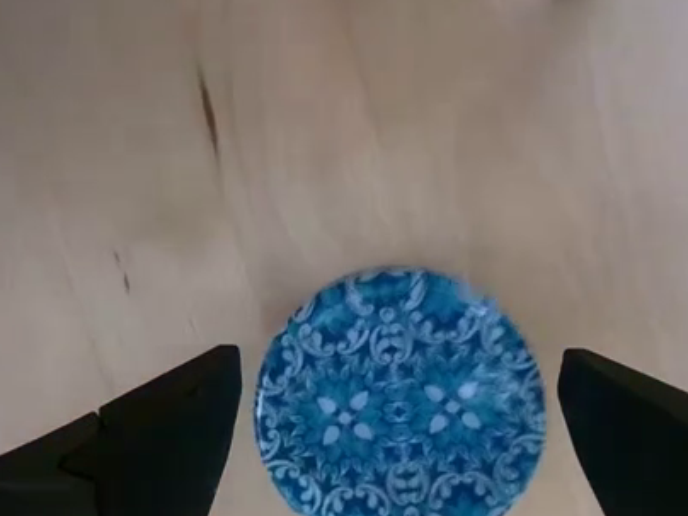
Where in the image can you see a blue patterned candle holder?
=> x=397, y=409
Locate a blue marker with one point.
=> There isn't a blue marker in this view.
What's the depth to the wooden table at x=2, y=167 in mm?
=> ~157 mm
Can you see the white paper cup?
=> no
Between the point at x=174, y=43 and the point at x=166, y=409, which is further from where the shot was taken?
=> the point at x=174, y=43
